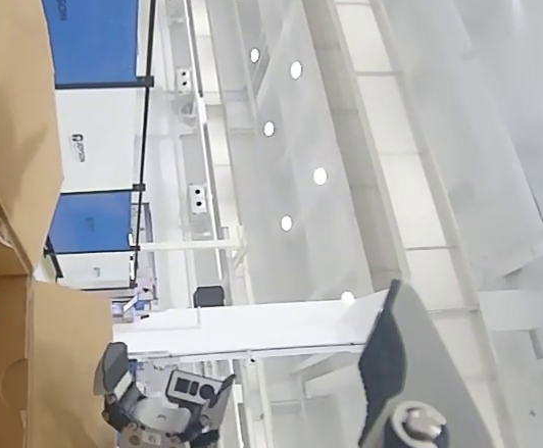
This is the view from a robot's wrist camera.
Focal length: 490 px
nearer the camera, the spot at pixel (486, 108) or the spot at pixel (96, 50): spot at pixel (96, 50)
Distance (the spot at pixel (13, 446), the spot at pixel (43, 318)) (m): 0.13
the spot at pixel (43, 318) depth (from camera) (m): 0.47
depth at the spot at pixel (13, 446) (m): 0.39
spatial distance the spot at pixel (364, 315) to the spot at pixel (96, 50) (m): 5.16
